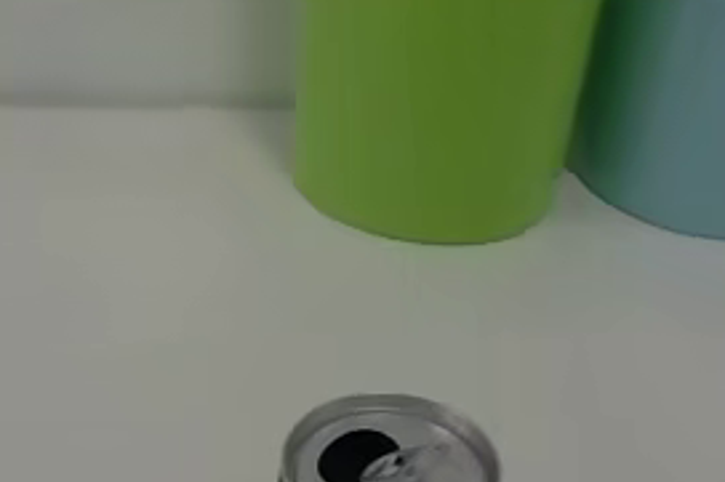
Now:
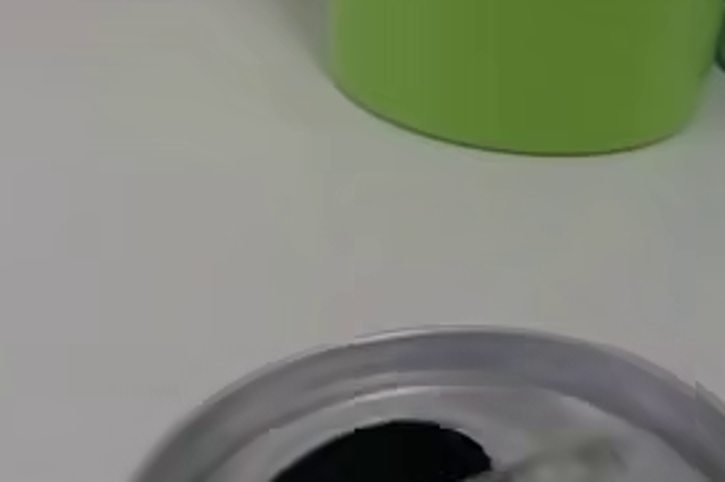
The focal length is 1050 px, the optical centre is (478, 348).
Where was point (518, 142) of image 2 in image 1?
[424, 234]
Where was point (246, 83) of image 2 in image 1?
[234, 188]
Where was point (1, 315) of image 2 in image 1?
[99, 355]
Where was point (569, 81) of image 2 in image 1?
[457, 195]
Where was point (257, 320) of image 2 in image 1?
[258, 358]
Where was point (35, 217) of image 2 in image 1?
[106, 289]
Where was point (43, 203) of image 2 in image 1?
[109, 280]
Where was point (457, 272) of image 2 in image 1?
[382, 326]
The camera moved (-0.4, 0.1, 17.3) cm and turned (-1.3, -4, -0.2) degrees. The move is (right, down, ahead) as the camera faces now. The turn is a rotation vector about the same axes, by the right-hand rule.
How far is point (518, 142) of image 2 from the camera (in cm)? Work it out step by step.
Match in image 1: (424, 234)
Lens distortion: small
With the camera's turn undone = (424, 234) rotated by (1.3, 4, 0.2) degrees = (498, 210)
Parallax in y = 210 - 142 = 68 px
Pixels from centre = 210 - 348 = -138 px
Depth = (focal length * move down - pixels from centre * move ahead) / parallax = (1050 * 0.1 - (-138) * 17.3) / 68 = (105 - (-2387.4)) / 68 = 2492.4 / 68 = 36.7 cm
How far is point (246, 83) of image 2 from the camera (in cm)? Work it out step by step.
Match in image 1: (234, 188)
Lens distortion: small
With the camera's turn undone = (234, 188) rotated by (1.3, 4, 0.2) degrees = (310, 165)
Parallax in y = 165 - 83 = 82 px
Pixels from centre = 165 - 348 = -183 px
Depth = (focal length * move down - pixels from centre * move ahead) / parallax = (1050 * 0.1 - (-183) * 17.3) / 82 = (105 - (-3165.9)) / 82 = 3270.9 / 82 = 39.9 cm
